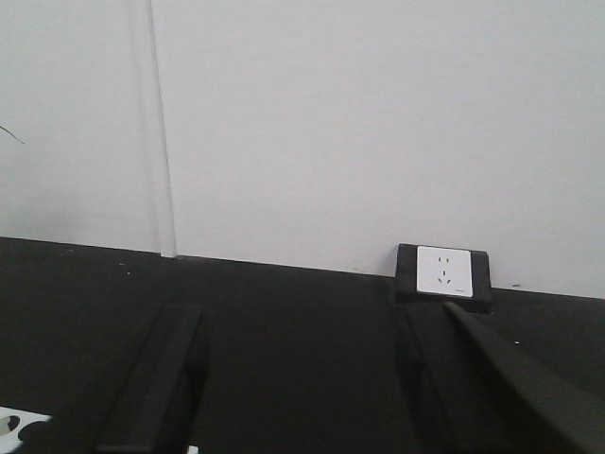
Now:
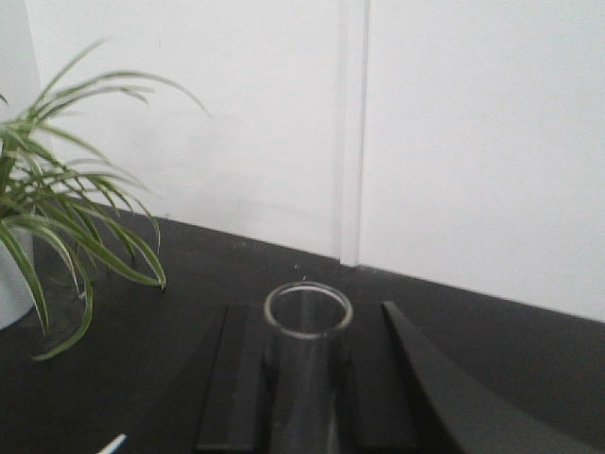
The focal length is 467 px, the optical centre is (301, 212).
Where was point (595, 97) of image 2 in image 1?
[320, 120]
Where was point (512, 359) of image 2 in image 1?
[283, 307]
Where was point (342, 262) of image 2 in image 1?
[163, 255]
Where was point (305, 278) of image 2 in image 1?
[129, 273]
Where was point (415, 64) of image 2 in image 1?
[198, 95]
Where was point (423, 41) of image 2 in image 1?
[201, 77]
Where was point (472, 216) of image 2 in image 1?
[255, 207]
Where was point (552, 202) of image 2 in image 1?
[305, 193]
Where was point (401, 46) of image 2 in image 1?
[185, 81]
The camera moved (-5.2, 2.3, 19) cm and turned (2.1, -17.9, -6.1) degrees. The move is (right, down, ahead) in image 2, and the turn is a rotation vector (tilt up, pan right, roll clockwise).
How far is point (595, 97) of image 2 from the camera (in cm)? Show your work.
In image 1: (320, 120)
Lens distortion: small
With the camera's turn undone = (320, 120) rotated by (-2.1, 17.9, 6.1) degrees = (482, 143)
Disparity in x = 482 - 595 = -113 px
Pixels from centre = 482 - 301 = 181 px
Depth = (focal length * move right - pixels from centre * move ahead) / disparity = (467 * (-5.2) - 181 * 19) / (-113) = (-2428.4 - 3439) / (-113) = -5867.4 / (-113) = 51.9 cm
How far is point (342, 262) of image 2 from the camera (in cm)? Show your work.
In image 1: (163, 255)
Lens distortion: small
With the camera's turn undone = (163, 255) rotated by (-2.1, 17.9, 6.1) degrees = (308, 264)
Disparity in x = 308 - 342 = -34 px
Pixels from centre = 308 - 301 = 7 px
Depth = (focal length * move right - pixels from centre * move ahead) / disparity = (467 * (-5.2) - 7 * 19) / (-34) = (-2428.4 - 133) / (-34) = -2561.4 / (-34) = 75.3 cm
